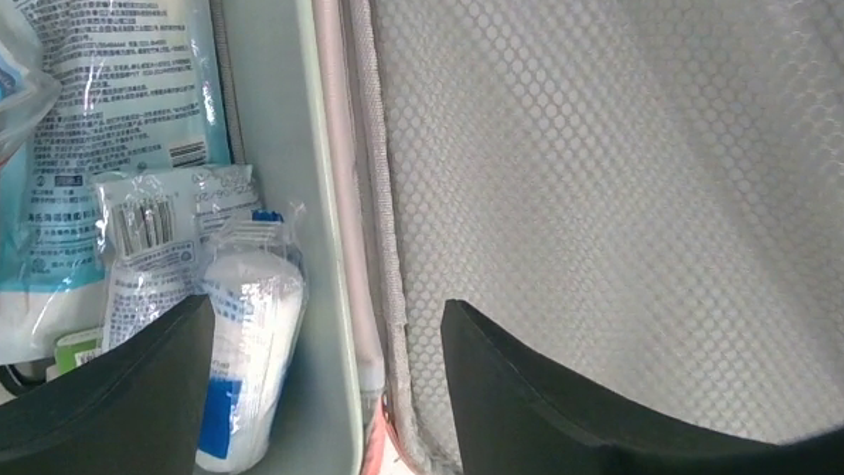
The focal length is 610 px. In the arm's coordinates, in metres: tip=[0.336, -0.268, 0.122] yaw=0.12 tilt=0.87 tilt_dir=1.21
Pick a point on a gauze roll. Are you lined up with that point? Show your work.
Gauze roll: pixel (254, 282)
Spot straight below the gripper: (249, 272)
Offset right in the image ≈ 0.001 m
Offset up in the image ≈ -0.003 m
Image right, in the arm's axes = (cos(yaw), sin(yaw)) = (cos(0.12), sin(0.12)) = (0.993, 0.120)
Image up, in the arm's axes = (-sin(yaw), cos(yaw)) = (-0.120, 0.993)
Move = offset right × image right + offset up × image up = 0.001 × (0.993, 0.120) + (-0.003) × (-0.120, 0.993) = (0.001, -0.003) m
Target = tip + move = (0.336, -0.268) + (0.001, -0.003) = (0.337, -0.271) m
Distance to move = √(0.001² + (-0.003)²) = 0.003 m
Lined up (within 0.02 m)? 0.003 < 0.02, so yes
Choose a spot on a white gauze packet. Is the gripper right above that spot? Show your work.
White gauze packet: pixel (170, 206)
Spot straight below the gripper: (249, 272)
Offset right in the image ≈ -0.021 m
Offset up in the image ≈ 0.021 m
Image right, in the arm's axes = (cos(yaw), sin(yaw)) = (cos(0.12), sin(0.12)) = (0.993, 0.120)
Image up, in the arm's axes = (-sin(yaw), cos(yaw)) = (-0.120, 0.993)
Move = offset right × image right + offset up × image up = -0.021 × (0.993, 0.120) + 0.021 × (-0.120, 0.993) = (-0.023, 0.018) m
Target = tip + move = (0.336, -0.268) + (-0.023, 0.018) = (0.313, -0.250) m
Distance to move = √((-0.023)² + 0.018²) = 0.029 m
Lined up (within 0.02 m)? 0.029 ≥ 0.02, so no
